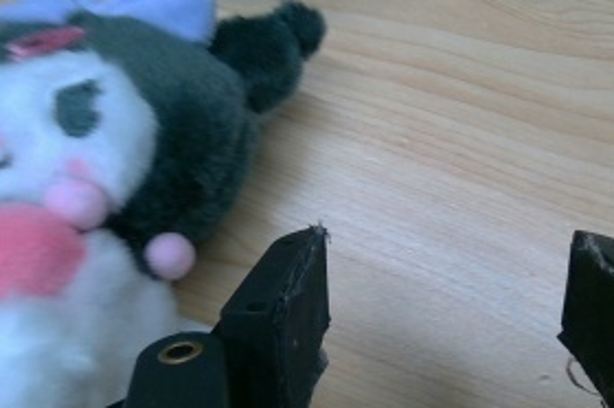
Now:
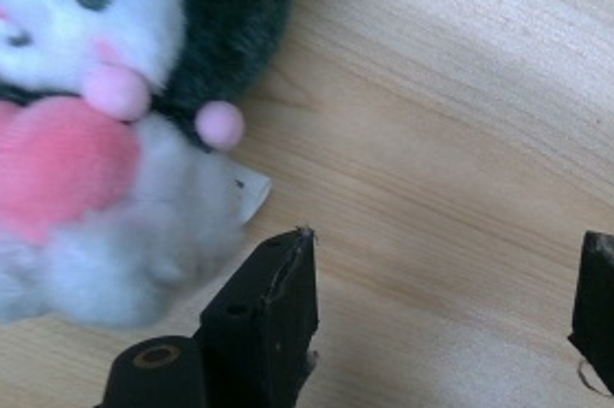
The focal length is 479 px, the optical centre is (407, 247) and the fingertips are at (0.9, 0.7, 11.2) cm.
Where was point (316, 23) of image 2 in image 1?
[271, 200]
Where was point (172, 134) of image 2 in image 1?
[121, 248]
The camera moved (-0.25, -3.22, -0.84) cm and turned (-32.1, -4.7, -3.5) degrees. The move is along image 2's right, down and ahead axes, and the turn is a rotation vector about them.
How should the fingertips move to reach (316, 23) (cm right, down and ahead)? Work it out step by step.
In image 1: (271, 200)
Lens distortion: small
With the camera's turn undone = (271, 200) rotated by (32.1, 4.7, 3.5) degrees = (298, -128)
Parallax in y = -128 − 23 = -151 px
Pixels from centre = -128 − 247 = -375 px
Depth = (focal length × move down − pixels from centre × move ahead) ÷ parallax = (479 × (-3.22) − (-375) × (-0.84)) ÷ (-151) = (-1542.38 − 315) ÷ (-151) = -1857.38 ÷ (-151) = 12.3 cm
Right of the camera = (x − centre x) × depth ÷ focal length = (316 − 407) × 12.3 ÷ 479 = -2.3 cm
Down from the camera = (y − centre y) × depth ÷ focal length = (23 − 247) × 12.3 ÷ 479 = -5.8 cm
From the fingertips = (right, down, depth) − fingertips = (-2.3, -5.8, 12.3) − (0.9, 0.7, 11.2) = (-3.2, -6.5, 1.1) cm
Is that point where the fingertips would close? no
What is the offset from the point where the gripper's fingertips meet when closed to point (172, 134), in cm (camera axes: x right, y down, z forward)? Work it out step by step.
In image 1: (121, 248)
Lens distortion: small
With the camera's turn undone = (121, 248) rotated by (32.1, 4.7, 3.5) degrees = (135, -65)
Parallax in y = -65 − 134 = -199 px
Pixels from centre = -65 − 247 = -312 px
Depth = (focal length × move down − pixels from centre × move ahead) ÷ parallax = (479 × (-3.22) − (-312) × (-0.84)) ÷ (-199) = (-1542.38 − 262.08) ÷ (-199) = -1804.46 ÷ (-199) = 9.1 cm
Right of the camera = (x − centre x) × depth ÷ focal length = (172 − 407) × 9.1 ÷ 479 = -4.5 cm
Down from the camera = (y − centre y) × depth ÷ focal length = (134 − 247) × 9.1 ÷ 479 = -2.1 cm
From the fingertips = (right, down, depth) − fingertips = (-4.5, -2.1, 9.1) − (0.9, 0.7, 11.2) = (-5.4, -2.8, -2.1) cm
Is that point where the fingertips would close? no
